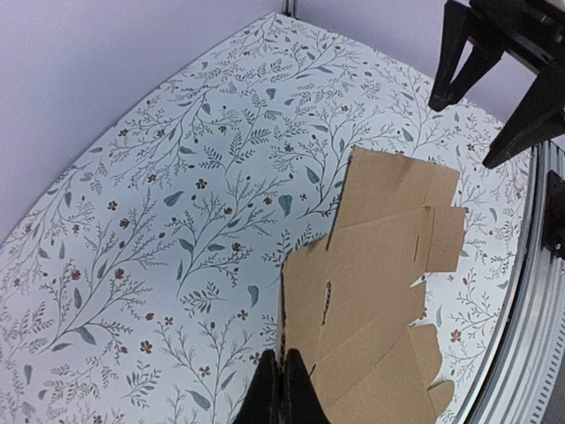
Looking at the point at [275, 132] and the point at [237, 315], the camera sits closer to the point at [237, 315].
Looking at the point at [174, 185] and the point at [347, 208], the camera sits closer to the point at [347, 208].
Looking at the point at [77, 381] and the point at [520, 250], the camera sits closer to the point at [77, 381].
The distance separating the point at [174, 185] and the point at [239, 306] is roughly 20.0 centimeters.
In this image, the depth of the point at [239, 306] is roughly 34.8 centimeters.
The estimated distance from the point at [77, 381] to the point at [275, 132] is 47.0 centimeters.
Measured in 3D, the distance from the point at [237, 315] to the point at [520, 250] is 45.4 centimeters.
